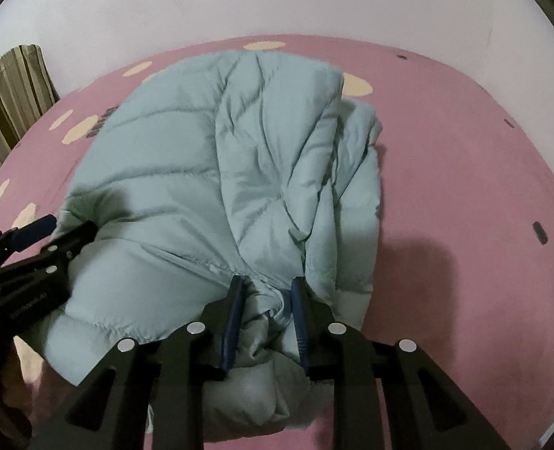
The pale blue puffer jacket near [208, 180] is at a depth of 11.2 centimeters.
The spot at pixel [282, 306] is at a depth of 9.9 centimeters.
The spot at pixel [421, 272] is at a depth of 14.9 centimeters.
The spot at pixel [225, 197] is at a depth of 11.0 centimeters.
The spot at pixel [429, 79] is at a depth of 37.5 centimeters.
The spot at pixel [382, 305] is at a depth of 13.9 centimeters.
